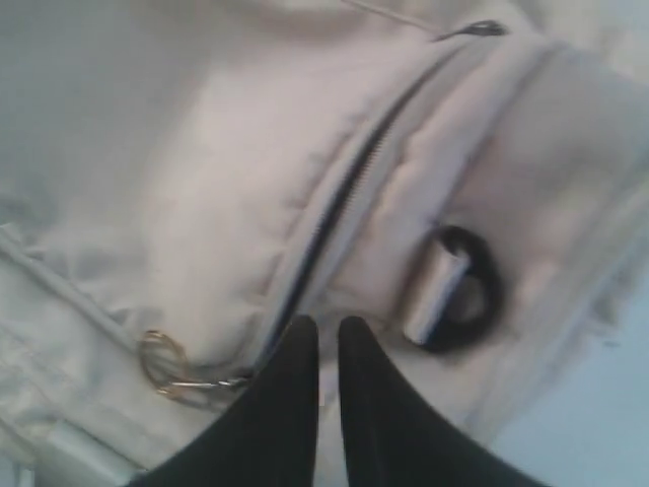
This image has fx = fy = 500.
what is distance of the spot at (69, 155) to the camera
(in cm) Around 31.3 cm.
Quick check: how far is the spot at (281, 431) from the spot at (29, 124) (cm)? They're about 31.8 cm apart.
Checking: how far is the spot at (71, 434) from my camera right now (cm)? Around 21.1 cm.
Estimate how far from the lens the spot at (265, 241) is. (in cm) It's 20.7 cm away.
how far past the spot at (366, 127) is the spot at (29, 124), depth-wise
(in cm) My estimate is 12.4 cm.
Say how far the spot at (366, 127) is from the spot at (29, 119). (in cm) About 24.0 cm apart.
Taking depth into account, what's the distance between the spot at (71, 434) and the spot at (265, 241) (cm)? About 11.5 cm, straight-line.
